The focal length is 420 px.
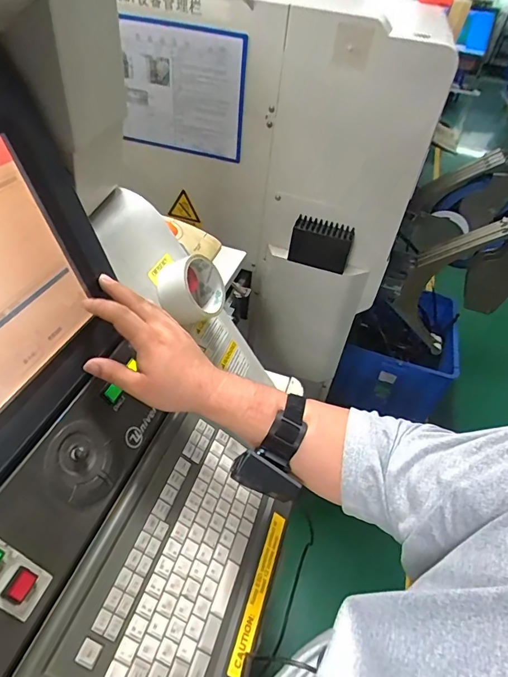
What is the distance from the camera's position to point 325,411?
0.454 metres

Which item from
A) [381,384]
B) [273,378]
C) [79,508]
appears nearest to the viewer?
[79,508]

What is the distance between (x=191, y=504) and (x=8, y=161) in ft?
1.306

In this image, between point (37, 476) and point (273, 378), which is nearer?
point (37, 476)

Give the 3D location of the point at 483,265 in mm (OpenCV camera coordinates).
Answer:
(619, -197, 1132)

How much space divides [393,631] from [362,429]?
0.185 metres

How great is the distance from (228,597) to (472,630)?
0.293 m

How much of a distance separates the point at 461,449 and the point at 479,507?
60 mm

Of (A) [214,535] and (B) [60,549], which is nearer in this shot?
(B) [60,549]

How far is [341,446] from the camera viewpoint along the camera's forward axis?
16.92 inches

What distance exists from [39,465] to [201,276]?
33.1cm

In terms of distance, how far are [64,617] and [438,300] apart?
1978mm

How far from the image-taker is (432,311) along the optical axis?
201.7 centimetres

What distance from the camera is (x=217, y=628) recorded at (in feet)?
1.446

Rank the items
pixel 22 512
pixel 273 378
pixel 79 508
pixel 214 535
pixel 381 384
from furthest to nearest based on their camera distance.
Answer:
pixel 381 384
pixel 273 378
pixel 214 535
pixel 79 508
pixel 22 512

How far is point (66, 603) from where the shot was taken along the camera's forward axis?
38.0 centimetres

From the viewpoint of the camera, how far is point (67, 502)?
0.403 m

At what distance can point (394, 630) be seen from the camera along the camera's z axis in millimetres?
290

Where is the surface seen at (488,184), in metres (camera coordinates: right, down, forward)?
(0.779, -0.513, 1.394)

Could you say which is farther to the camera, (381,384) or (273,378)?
(381,384)

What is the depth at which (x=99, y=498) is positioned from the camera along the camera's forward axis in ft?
1.406

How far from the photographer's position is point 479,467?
0.321 meters

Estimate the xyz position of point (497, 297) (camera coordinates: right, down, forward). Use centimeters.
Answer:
(68.8, -11.6, 118.3)
